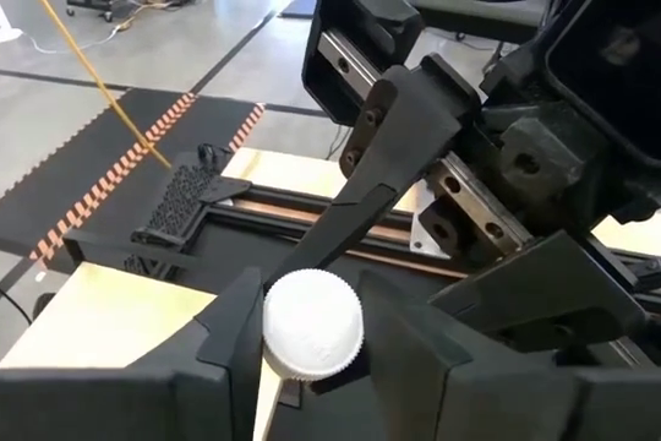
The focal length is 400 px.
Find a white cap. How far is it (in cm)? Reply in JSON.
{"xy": [312, 314], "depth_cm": 9.5}
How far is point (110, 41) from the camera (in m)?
3.297
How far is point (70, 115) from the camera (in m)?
2.469
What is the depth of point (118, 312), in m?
0.304
